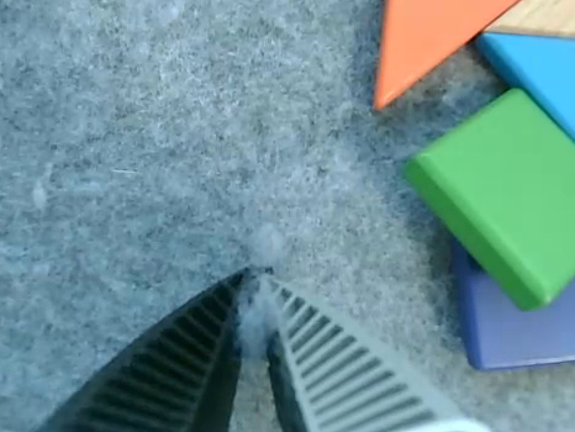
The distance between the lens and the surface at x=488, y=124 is 5 in.
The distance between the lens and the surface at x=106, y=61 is 5 in.
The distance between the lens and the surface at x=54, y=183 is 5 in.
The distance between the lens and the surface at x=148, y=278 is 5 in.
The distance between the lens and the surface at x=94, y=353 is 5 in.
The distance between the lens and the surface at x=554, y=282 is 4 in.
